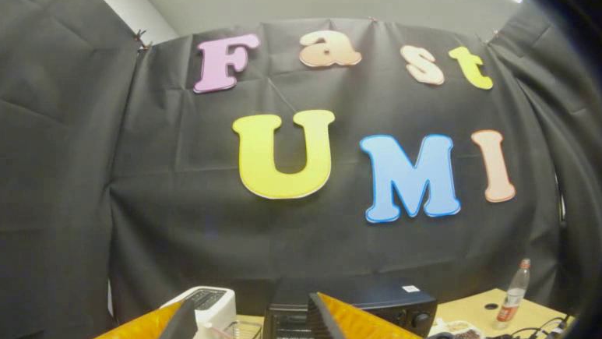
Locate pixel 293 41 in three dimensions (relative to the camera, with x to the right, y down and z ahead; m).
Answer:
(0.003, -0.663, 1.008)

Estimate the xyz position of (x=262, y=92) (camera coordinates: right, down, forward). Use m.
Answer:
(-0.134, -0.338, 0.910)

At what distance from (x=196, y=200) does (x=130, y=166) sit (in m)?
0.33

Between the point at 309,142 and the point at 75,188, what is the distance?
0.80m

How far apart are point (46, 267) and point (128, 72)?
3.439 feet

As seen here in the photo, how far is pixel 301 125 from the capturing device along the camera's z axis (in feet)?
2.81

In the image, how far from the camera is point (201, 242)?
28.90 inches

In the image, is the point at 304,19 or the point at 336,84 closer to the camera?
the point at 336,84

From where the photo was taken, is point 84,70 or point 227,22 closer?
point 84,70

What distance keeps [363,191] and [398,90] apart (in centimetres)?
49.4

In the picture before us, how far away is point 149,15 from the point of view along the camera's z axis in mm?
1627

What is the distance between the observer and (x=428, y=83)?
36.17 inches

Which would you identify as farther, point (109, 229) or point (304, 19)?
point (304, 19)

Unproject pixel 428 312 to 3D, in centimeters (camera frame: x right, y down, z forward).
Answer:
(28.1, 30.4, 37.5)

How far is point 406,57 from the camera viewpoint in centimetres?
97.2

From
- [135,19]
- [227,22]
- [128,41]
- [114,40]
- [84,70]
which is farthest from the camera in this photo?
[227,22]

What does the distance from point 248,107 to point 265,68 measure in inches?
9.21

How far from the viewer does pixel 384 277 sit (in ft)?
1.95

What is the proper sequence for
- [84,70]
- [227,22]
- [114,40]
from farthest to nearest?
[227,22] > [114,40] > [84,70]

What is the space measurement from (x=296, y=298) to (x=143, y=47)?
1.50m

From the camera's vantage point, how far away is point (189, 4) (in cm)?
180.9

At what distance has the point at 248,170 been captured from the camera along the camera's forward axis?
0.79m

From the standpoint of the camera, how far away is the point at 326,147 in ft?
2.68
